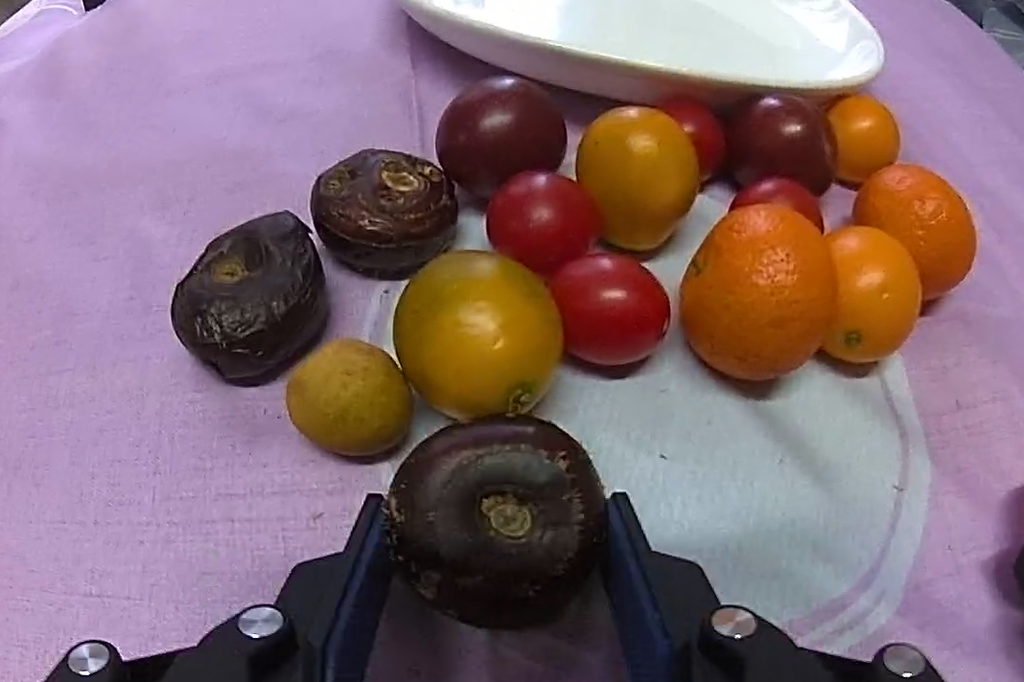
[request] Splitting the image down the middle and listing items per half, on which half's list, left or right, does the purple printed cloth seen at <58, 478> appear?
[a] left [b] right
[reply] [a] left
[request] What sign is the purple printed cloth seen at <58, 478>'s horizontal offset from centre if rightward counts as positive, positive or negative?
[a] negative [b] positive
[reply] [a] negative
